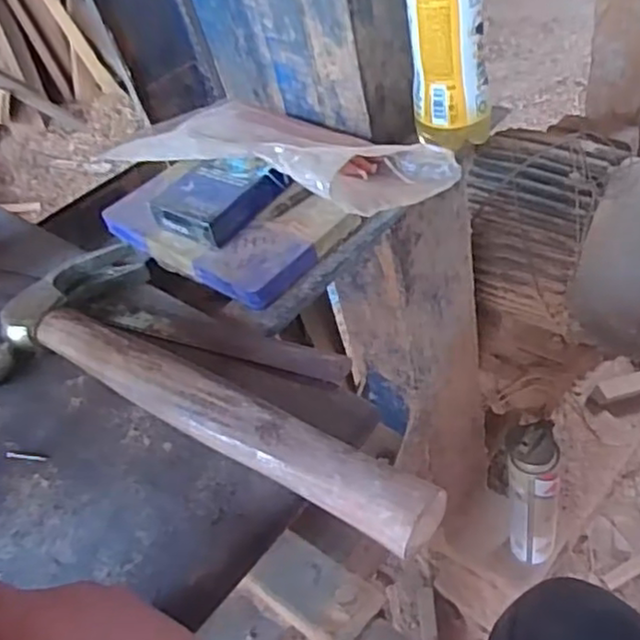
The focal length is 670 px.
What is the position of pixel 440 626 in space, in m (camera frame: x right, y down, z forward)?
(0.196, 0.500, 1.037)

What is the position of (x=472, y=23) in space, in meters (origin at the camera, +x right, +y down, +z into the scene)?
(0.110, -0.208, 0.485)

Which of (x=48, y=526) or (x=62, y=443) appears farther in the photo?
(x=62, y=443)

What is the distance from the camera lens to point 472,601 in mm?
1015

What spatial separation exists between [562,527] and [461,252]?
23.28 inches

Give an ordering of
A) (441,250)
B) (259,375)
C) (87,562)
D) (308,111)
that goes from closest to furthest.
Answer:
(87,562) → (259,375) → (308,111) → (441,250)

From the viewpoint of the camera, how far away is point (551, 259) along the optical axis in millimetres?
748

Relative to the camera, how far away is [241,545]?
0.334 meters

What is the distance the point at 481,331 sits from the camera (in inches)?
35.50

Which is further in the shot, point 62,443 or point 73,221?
point 73,221

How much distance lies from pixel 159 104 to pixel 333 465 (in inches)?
22.11

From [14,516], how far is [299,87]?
375 mm

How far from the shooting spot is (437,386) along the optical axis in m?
0.782

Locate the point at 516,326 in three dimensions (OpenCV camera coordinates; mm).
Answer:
(261, 9, 866)

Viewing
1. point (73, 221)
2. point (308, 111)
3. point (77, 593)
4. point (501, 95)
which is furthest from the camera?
point (501, 95)

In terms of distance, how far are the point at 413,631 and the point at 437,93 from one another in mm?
860

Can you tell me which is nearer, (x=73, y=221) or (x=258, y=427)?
(x=258, y=427)

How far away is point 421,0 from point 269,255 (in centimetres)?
20.4

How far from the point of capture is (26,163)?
257.6cm

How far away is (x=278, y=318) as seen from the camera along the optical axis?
18.12 inches

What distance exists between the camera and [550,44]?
8.470 ft

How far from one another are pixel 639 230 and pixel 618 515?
60.5 cm

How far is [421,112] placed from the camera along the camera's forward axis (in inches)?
21.15
